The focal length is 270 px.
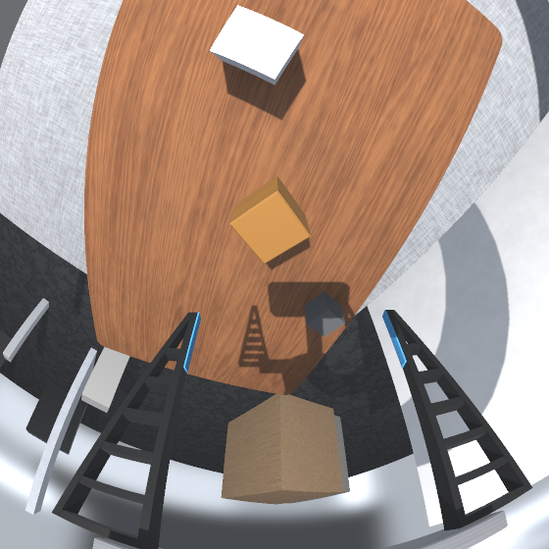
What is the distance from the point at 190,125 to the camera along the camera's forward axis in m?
0.181

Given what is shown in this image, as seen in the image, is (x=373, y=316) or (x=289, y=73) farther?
(x=373, y=316)

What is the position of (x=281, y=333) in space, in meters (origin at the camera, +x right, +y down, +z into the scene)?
(0.009, 0.070, 0.312)

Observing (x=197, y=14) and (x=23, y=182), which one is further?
(x=23, y=182)

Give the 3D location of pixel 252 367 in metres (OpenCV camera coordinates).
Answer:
(-0.030, 0.126, 0.352)

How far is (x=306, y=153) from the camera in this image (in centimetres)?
19.5

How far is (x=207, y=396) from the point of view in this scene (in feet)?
6.551

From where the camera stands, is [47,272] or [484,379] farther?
[47,272]

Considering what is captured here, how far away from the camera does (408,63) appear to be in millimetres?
146

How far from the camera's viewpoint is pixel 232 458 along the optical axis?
6.214 feet

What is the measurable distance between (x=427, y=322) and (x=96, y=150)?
70.1 cm

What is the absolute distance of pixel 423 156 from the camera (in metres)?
0.191

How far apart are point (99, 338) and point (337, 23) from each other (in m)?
0.456

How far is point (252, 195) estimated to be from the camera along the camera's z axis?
206 mm

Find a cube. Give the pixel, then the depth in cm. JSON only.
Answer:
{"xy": [270, 221], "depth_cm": 18.5}

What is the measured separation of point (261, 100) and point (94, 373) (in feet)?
5.174

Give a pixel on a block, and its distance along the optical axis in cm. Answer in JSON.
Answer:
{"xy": [256, 44], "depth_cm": 11.7}

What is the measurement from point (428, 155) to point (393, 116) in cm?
4.8

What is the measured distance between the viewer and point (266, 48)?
11.8cm
